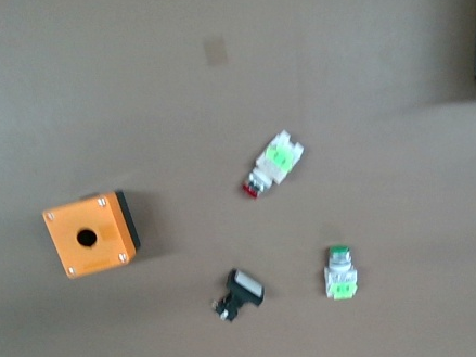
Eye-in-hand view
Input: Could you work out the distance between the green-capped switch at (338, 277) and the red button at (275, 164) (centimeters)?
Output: approx. 16.3 centimetres
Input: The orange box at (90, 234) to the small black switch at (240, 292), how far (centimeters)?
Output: approx. 18.5 centimetres
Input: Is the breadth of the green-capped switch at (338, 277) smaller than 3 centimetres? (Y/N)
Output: N
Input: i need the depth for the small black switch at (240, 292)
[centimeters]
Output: approx. 52.1 centimetres
